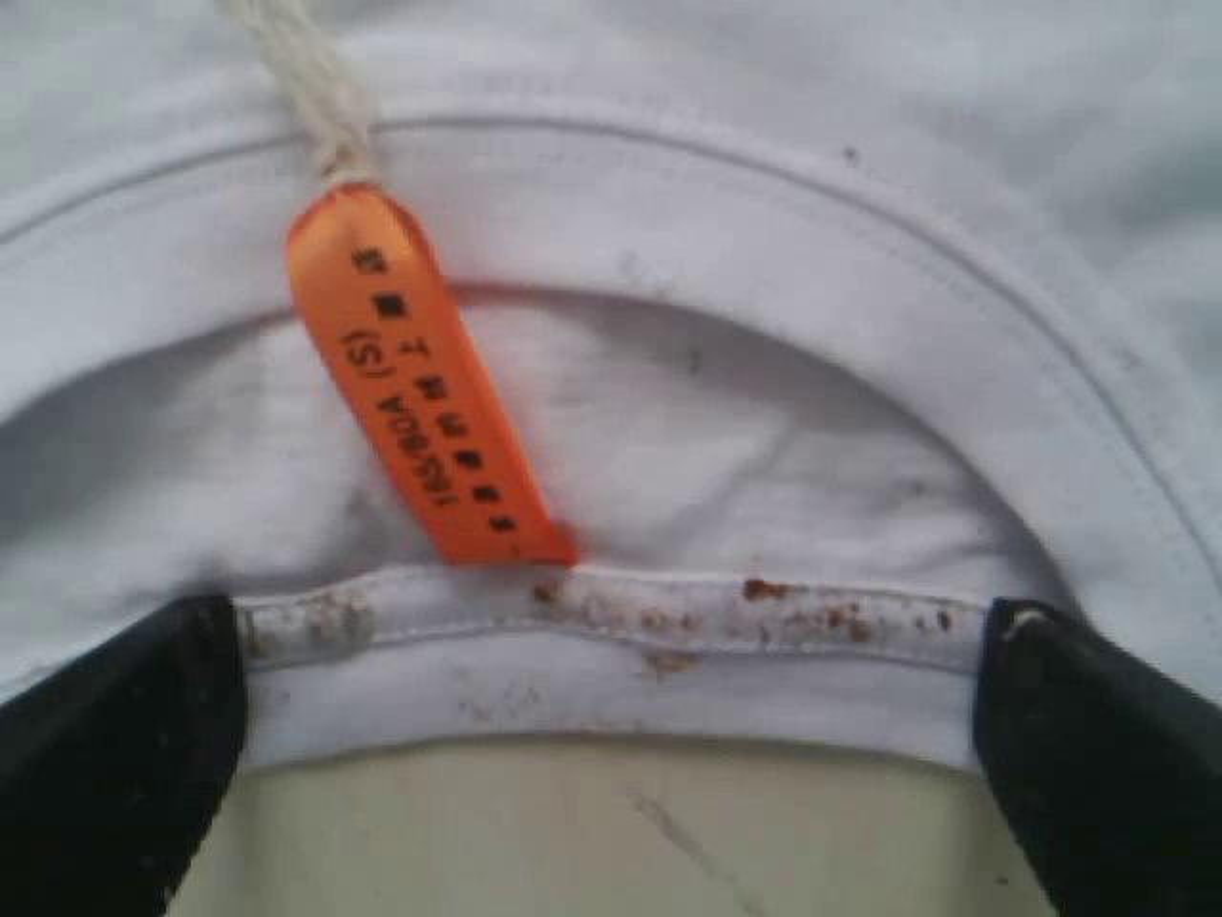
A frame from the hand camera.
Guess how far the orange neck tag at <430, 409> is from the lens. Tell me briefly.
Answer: Approximately 9.4 centimeters.
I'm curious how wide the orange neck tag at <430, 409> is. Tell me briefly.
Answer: Something like 1.3 centimeters.
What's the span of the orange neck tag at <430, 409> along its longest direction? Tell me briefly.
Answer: 4.4 centimeters end to end.
